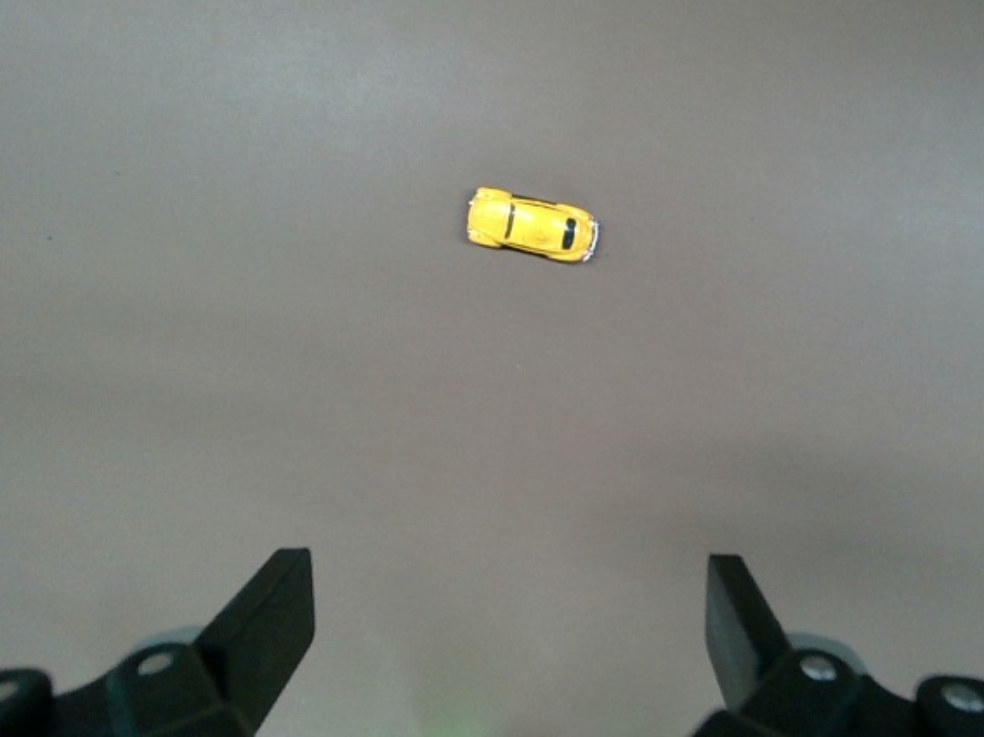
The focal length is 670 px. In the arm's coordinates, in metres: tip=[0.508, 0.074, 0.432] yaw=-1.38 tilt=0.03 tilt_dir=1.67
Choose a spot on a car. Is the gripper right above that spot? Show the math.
Car: pixel (531, 226)
Where the gripper would land: (557, 334)
Offset right in the picture ≈ -0.018 m
Offset up in the picture ≈ 0.094 m
Picture right, in the arm's axes = (cos(yaw), sin(yaw)) = (cos(-1.38), sin(-1.38)) = (0.190, -0.982)
Picture up, in the arm's axes = (-sin(yaw), cos(yaw)) = (0.982, 0.190)
Move = offset right × picture right + offset up × picture up = -0.018 × (0.190, -0.982) + 0.094 × (0.982, 0.190) = (0.089, 0.036) m
New position = tip + move = (0.508, 0.074) + (0.089, 0.036) = (0.597, 0.110) m
Distance to move = √(0.089² + 0.036²) = 0.096 m
Lined up (within 0.02 m)? 0.096 ≥ 0.02, so no
